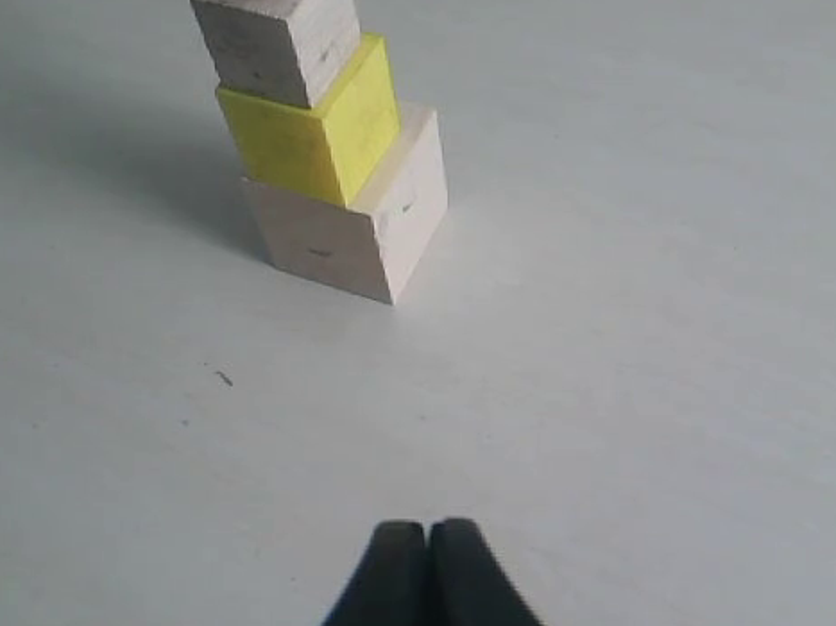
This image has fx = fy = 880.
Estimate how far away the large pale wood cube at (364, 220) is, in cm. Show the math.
True size ≈ 11.1 cm
Edges: (275, 262), (445, 182)
Apparent size = √((445 − 275)² + (262 − 182)²) = 188 px
Distance = focal length × true size / apparent size = 880 × 11.1 / 188 = 52.0 cm
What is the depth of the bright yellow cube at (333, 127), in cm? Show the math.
True size ≈ 8.2 cm
Edges: (244, 160), (396, 105)
Apparent size = √((396 − 244)² + (160 − 105)²) = 162 px
Distance = focal length × true size / apparent size = 880 × 8.2 / 162 = 44.5 cm
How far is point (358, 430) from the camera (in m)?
0.471
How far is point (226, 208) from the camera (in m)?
0.571
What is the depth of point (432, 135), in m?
0.485
